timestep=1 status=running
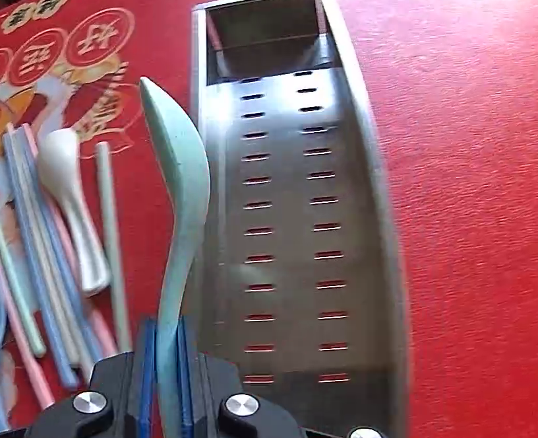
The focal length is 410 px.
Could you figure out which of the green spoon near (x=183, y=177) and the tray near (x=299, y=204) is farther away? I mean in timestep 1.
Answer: The tray.
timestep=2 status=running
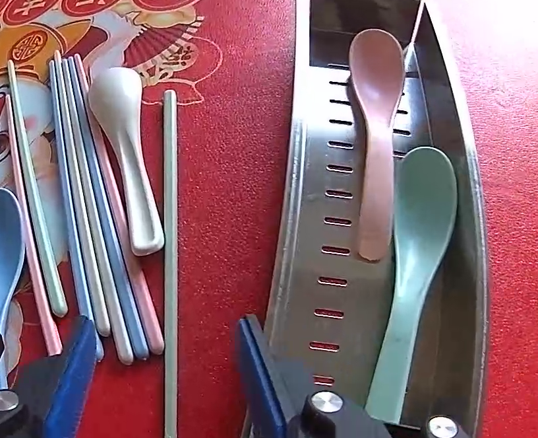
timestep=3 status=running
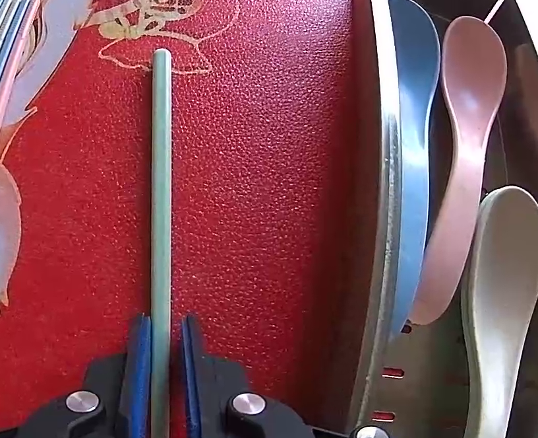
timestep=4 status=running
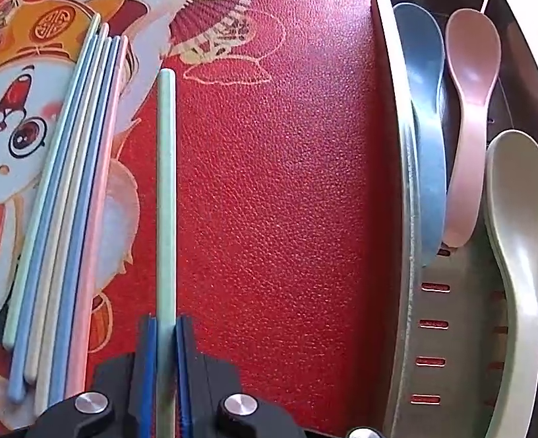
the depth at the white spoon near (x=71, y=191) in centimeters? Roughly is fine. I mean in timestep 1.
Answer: About 25 cm.
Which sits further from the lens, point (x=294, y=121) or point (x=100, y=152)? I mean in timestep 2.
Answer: Point (x=100, y=152).
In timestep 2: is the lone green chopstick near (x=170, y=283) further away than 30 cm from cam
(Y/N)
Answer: N.
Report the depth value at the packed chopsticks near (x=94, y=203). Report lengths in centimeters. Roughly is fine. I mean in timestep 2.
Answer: About 21 cm.
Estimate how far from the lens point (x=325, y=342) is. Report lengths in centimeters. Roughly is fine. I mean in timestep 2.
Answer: About 19 cm.
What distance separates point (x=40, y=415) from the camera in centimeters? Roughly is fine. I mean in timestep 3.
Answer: About 6 cm.
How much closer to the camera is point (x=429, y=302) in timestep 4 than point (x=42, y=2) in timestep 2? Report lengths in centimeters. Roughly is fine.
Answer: 14 cm.
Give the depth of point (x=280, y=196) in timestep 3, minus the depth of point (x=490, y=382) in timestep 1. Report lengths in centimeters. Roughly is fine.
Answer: -3 cm.
